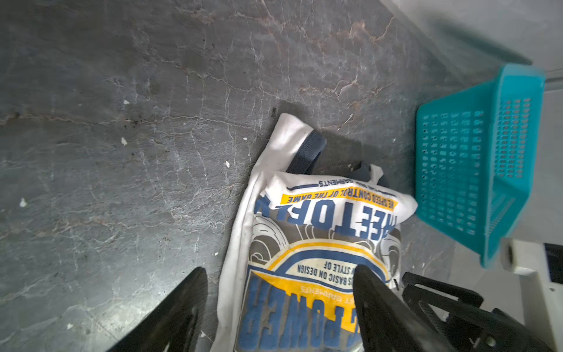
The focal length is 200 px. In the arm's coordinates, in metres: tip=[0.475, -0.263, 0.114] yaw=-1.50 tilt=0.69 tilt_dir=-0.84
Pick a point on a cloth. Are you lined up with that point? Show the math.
Cloth: at (313, 225)
Going straight down, the gripper lands at: (219, 224)
Error right in the image ≈ 0.066 m
Error up in the image ≈ 0.000 m
Image right, in the arm's axes = (cos(yaw), sin(yaw)) = (cos(-1.50), sin(-1.50)) = (0.071, -0.997)
Image up, in the arm's axes = (-sin(yaw), cos(yaw)) = (0.997, 0.071)
Move = error right × image right + error up × image up = 0.066 × (0.071, -0.997) + 0.000 × (0.997, 0.071) = (0.005, -0.066) m
Goal = tip + move = (0.475, -0.263) + (0.005, -0.066) = (0.480, -0.329) m
Distance to move = √(0.005² + (-0.066)²) = 0.066 m
Lined up (within 0.02 m)? 0.066 ≥ 0.02, so no
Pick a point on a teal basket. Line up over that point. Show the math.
Teal basket: at (478, 127)
Going straight down, the gripper lands at: (219, 224)
Error right in the image ≈ 0.302 m
Error up in the image ≈ 0.089 m
Image right, in the arm's axes = (cos(yaw), sin(yaw)) = (cos(-1.50), sin(-1.50)) = (0.071, -0.997)
Image up, in the arm's axes = (-sin(yaw), cos(yaw)) = (0.997, 0.071)
Move = error right × image right + error up × image up = 0.302 × (0.071, -0.997) + 0.089 × (0.997, 0.071) = (0.110, -0.295) m
Goal = tip + move = (0.475, -0.263) + (0.110, -0.295) = (0.585, -0.558) m
Distance to move = √(0.110² + (-0.295)²) = 0.315 m
Lined up to begin with (within 0.02 m)? 0.315 ≥ 0.02, so no
